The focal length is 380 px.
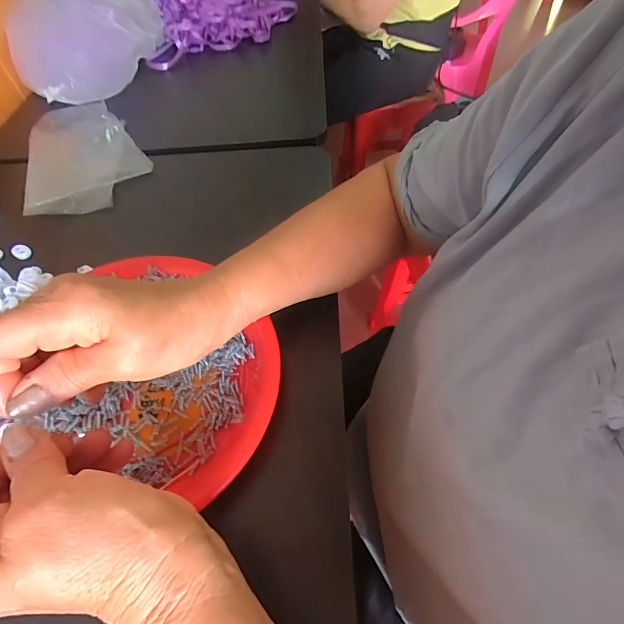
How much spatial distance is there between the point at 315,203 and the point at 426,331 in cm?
14.2

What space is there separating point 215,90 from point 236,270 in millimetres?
635

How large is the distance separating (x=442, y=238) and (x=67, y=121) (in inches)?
21.61

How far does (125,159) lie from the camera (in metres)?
0.487

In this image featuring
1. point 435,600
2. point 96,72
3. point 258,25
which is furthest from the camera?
point 258,25

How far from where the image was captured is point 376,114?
1126 mm

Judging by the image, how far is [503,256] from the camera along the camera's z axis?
23.1 centimetres

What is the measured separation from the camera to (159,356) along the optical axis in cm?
20.2

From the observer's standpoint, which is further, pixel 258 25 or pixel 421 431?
pixel 258 25

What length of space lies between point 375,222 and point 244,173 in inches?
11.42

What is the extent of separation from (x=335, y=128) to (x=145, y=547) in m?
1.314

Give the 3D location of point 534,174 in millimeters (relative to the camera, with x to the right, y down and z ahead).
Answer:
(126, -78, 214)

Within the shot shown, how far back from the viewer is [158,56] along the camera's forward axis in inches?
27.11

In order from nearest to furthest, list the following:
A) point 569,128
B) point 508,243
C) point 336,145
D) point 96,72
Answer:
1. point 569,128
2. point 508,243
3. point 96,72
4. point 336,145

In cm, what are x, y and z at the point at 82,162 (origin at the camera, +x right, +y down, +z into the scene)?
(-29.1, -19.0, 48.0)

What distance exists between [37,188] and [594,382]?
55.1 centimetres

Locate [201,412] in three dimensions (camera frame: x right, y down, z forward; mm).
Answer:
(-85, 77, 290)

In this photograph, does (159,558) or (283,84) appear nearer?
(159,558)

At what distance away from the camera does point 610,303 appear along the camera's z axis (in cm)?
17.6

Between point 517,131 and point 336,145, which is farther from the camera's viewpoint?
point 336,145

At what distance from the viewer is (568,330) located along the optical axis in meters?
0.189

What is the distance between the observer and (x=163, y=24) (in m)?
0.700

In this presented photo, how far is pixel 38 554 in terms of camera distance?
5.64 inches
